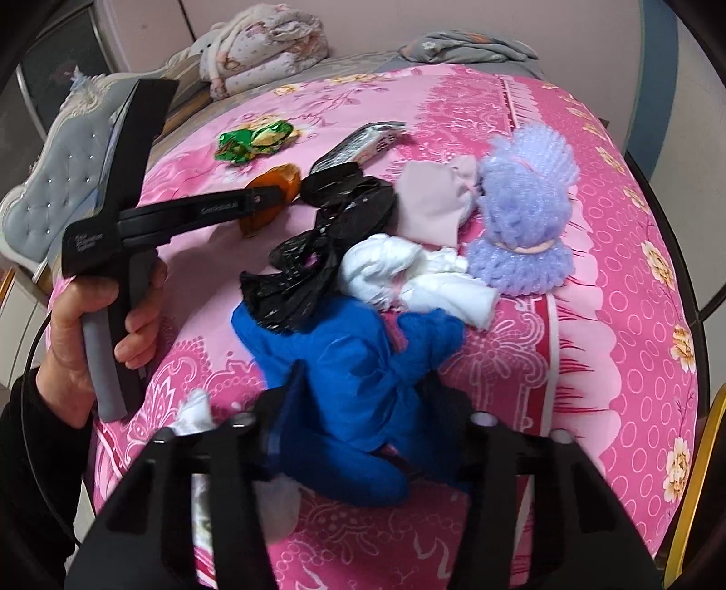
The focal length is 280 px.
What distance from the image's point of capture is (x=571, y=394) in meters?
0.10

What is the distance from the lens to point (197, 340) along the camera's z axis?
0.15 metres

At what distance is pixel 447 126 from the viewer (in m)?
0.27

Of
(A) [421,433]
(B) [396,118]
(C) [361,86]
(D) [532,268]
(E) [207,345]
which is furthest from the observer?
(C) [361,86]

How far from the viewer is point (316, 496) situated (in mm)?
93

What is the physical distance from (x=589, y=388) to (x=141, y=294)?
0.26 meters

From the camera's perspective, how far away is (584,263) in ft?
0.47

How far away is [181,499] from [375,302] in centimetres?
11.1

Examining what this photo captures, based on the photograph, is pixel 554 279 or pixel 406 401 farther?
pixel 554 279

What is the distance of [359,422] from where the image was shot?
9.9 centimetres

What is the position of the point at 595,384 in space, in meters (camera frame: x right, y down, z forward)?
(0.116, 0.045, 0.099)

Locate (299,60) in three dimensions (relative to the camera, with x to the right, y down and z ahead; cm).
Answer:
(-33.4, -119.8, 102.2)

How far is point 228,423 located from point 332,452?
43 mm

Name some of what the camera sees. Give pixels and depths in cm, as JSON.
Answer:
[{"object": "blue bag", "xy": [354, 363], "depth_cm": 10.3}]

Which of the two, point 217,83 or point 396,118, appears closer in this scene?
point 396,118

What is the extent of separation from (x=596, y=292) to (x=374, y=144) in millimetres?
220

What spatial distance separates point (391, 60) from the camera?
86.9cm

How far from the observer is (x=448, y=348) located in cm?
11.3
